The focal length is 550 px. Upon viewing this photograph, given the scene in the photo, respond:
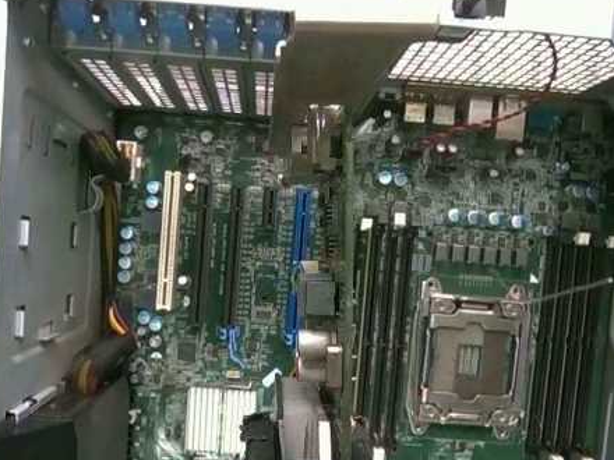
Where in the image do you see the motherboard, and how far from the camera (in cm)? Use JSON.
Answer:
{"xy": [246, 300], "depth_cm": 34.8}

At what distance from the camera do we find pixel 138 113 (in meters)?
0.347

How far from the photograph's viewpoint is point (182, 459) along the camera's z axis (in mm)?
339

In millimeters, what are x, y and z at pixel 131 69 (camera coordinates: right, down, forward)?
(-84, -77, 266)

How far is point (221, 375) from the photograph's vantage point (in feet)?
1.130

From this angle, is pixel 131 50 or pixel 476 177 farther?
pixel 476 177

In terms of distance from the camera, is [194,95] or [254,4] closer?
[254,4]

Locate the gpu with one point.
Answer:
[320,397]

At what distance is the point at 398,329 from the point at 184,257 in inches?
5.67

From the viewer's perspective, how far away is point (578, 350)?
36.3cm

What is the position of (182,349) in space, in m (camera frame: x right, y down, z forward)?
(-0.080, 0.076, 0.343)

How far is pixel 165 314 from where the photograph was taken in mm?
342

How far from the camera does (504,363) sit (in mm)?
358

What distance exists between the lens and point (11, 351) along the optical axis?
0.714 feet

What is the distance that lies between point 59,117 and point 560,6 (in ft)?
0.708

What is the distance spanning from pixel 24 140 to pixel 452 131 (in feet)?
0.821

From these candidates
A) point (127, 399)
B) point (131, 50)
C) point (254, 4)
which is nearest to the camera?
point (254, 4)

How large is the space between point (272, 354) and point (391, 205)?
0.122m

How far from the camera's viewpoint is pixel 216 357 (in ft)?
1.132
